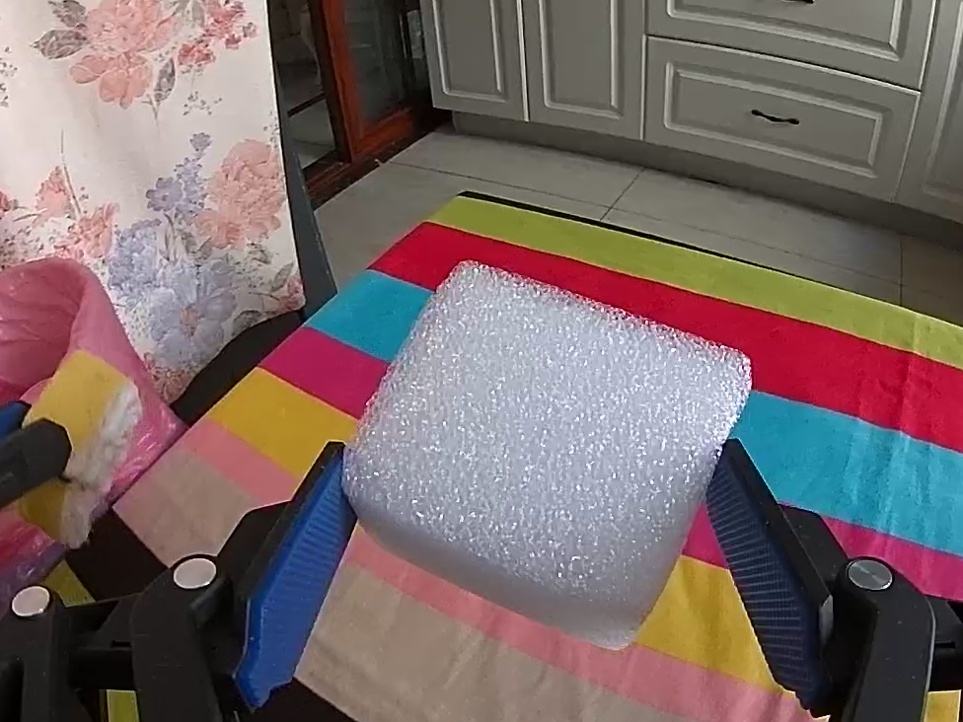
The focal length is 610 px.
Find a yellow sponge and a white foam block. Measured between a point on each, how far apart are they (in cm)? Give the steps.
Yellow sponge: pixel (93, 399), depth ≈ 16.9 cm
White foam block: pixel (537, 444), depth ≈ 11.2 cm
Gap across the image ≈ 15.3 cm
Depth gap = 16.9 - 11.2 = 5.7 cm
Distance = √(gap across the image² + depth gap²) = √(15.3² + 5.7²) = 16.3 cm
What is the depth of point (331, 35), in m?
1.70
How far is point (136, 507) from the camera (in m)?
0.27
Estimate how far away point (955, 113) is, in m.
1.18
